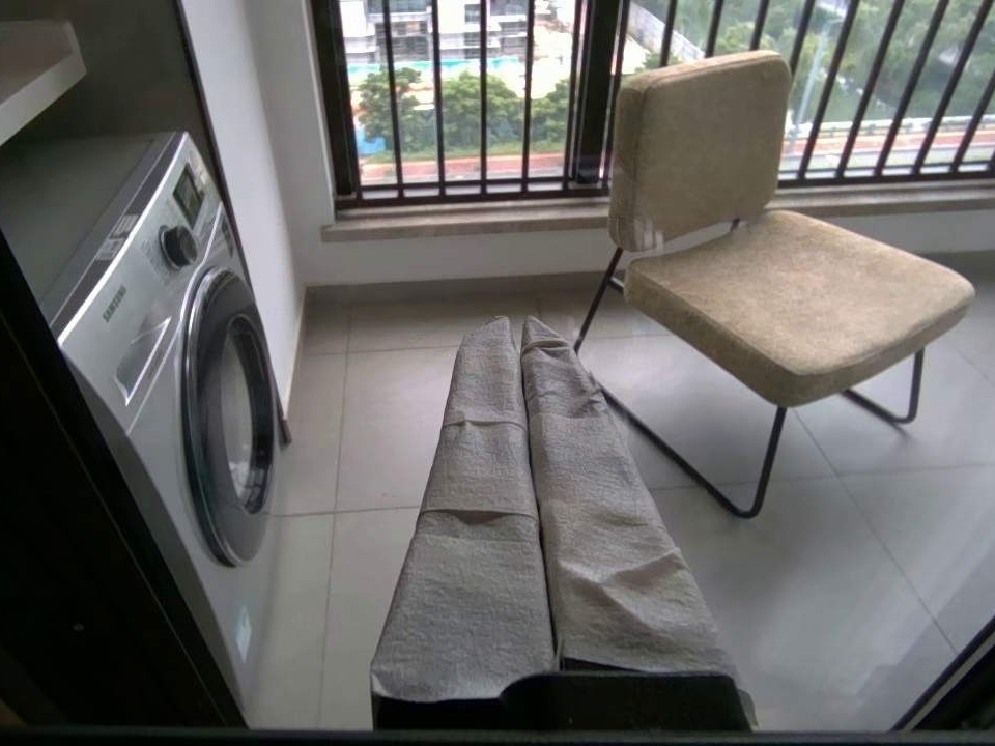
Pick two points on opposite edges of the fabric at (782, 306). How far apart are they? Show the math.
True size ≈ 56.9 cm
Edges: (651, 258), (911, 354)
Size in pixels = √((911 - 651)² + (354 - 258)²) = 277 px
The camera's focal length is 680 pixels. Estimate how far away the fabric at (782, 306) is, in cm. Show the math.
Depth = focal length · true size / size in pixels = 680 · 56.9 / 277 = 139.7 cm
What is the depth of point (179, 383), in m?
0.868
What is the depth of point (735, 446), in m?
1.656
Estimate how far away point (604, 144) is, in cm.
201.7
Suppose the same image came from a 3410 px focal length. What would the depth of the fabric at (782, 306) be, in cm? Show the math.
Depth = focal length · true size / size in pixels = 3410 · 56.9 / 277 = 700.5 cm
